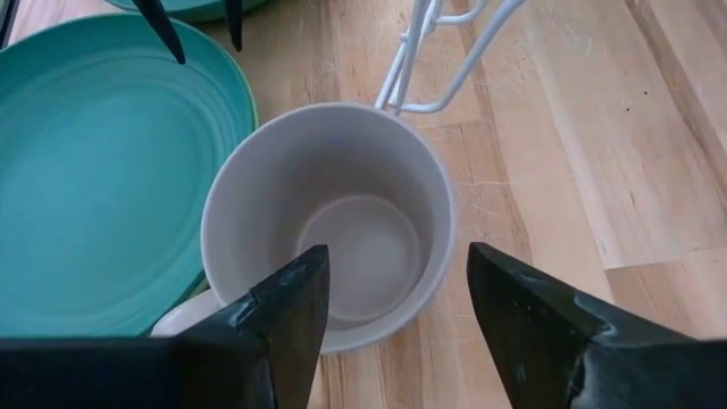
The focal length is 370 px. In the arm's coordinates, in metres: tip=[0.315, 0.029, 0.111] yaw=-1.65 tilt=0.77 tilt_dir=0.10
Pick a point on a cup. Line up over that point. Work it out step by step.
Cup: at (332, 180)
Where the gripper would land: (405, 288)
Offset right in the picture ≈ -0.043 m
Offset up in the picture ≈ 0.071 m
Picture right, in the arm's axes = (cos(yaw), sin(yaw)) = (cos(-1.65), sin(-1.65)) = (-0.079, -0.997)
Picture up, in the arm's axes = (-sin(yaw), cos(yaw)) = (0.997, -0.079)
Move = offset right × picture right + offset up × picture up = -0.043 × (-0.079, -0.997) + 0.071 × (0.997, -0.079) = (0.074, 0.037) m
New position = tip + move = (0.315, 0.029) + (0.074, 0.037) = (0.389, 0.066) m
Distance to move = √(0.074² + 0.037²) = 0.083 m
Already lined up (within 0.02 m)? 0.083 ≥ 0.02, so no
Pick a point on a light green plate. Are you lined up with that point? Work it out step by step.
Light green plate: at (125, 123)
Where the gripper would land: (405, 288)
Offset right in the picture ≈ -0.223 m
Offset up in the picture ≈ 0.147 m
Picture right, in the arm's axes = (cos(yaw), sin(yaw)) = (cos(-1.65), sin(-1.65)) = (-0.079, -0.997)
Picture up, in the arm's axes = (-sin(yaw), cos(yaw)) = (0.997, -0.079)
Move = offset right × picture right + offset up × picture up = -0.223 × (-0.079, -0.997) + 0.147 × (0.997, -0.079) = (0.164, 0.211) m
New position = tip + move = (0.315, 0.029) + (0.164, 0.211) = (0.479, 0.240) m
Distance to move = √(0.164² + 0.211²) = 0.267 m
Lined up (within 0.02 m)? 0.267 ≥ 0.02, so no
